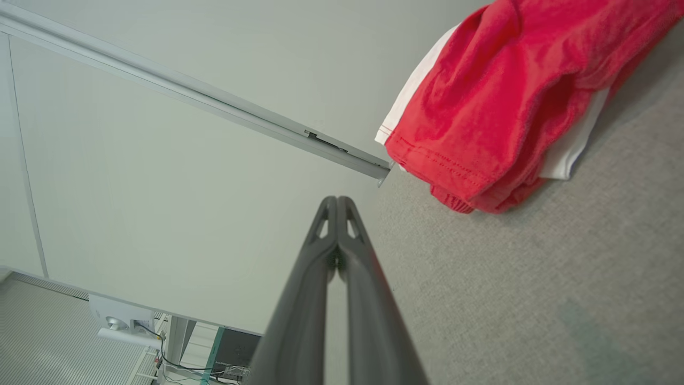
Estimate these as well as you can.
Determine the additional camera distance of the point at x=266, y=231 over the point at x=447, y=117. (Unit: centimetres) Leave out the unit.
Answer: 70.8
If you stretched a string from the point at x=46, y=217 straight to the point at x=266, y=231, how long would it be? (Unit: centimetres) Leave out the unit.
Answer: 76.3
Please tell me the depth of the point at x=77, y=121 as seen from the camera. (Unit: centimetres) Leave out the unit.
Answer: 67.6
